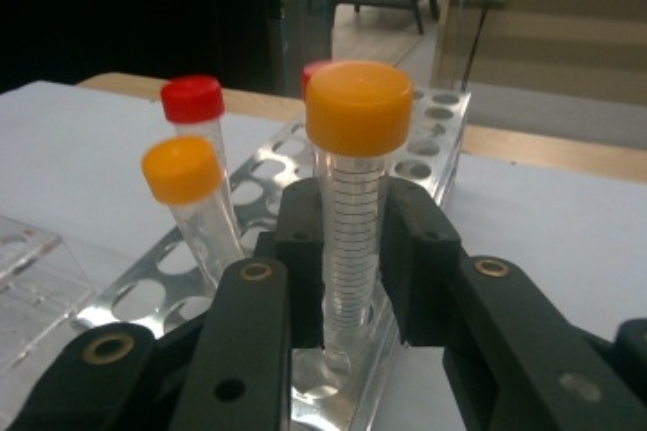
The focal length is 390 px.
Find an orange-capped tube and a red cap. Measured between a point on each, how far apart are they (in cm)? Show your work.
Orange-capped tube: at (178, 164), depth ≈ 10.8 cm
Red cap: at (193, 96), depth ≈ 13.3 cm
Gap across the image ≈ 2.7 cm
Depth gap = 13.3 − 10.8 = 2.5 cm
Straight-line distance = √(gap across the image² + depth gap²) = √(2.7² + 2.5²) = 3.7 cm
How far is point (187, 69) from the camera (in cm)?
128.8
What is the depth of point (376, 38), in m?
3.117
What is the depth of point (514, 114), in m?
1.988
